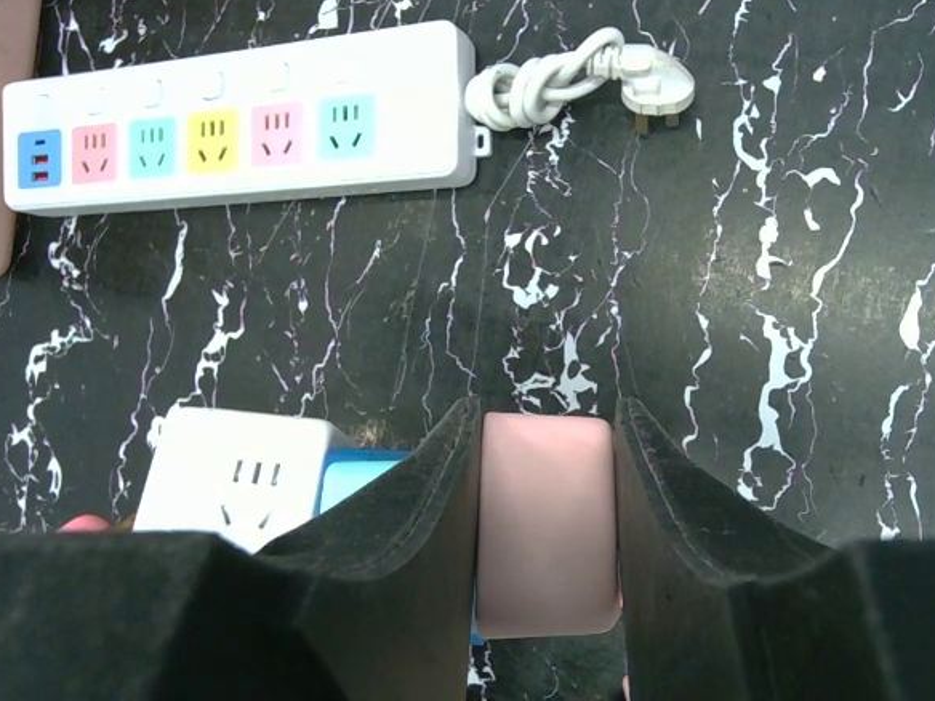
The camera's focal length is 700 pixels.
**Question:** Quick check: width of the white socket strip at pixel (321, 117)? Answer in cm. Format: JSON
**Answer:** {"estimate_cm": 8.1}

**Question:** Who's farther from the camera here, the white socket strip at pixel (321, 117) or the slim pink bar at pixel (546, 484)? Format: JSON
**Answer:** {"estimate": "white socket strip"}

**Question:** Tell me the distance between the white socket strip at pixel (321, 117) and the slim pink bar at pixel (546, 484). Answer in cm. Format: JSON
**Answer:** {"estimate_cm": 29.4}

